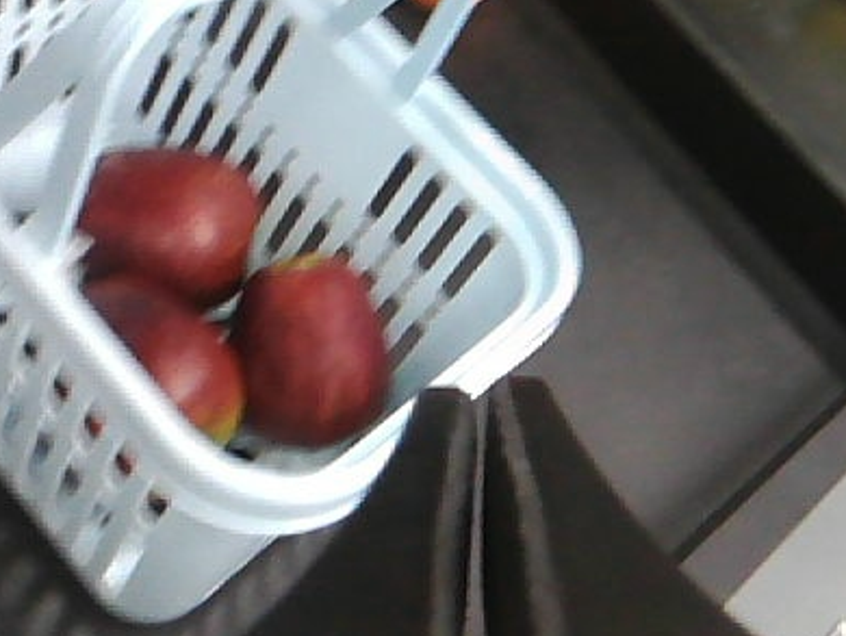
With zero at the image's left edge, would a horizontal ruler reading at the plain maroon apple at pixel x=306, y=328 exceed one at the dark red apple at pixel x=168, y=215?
Yes
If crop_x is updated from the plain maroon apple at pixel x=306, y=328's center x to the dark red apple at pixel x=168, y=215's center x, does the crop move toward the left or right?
Left
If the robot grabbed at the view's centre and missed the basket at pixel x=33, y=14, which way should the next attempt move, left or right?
Left
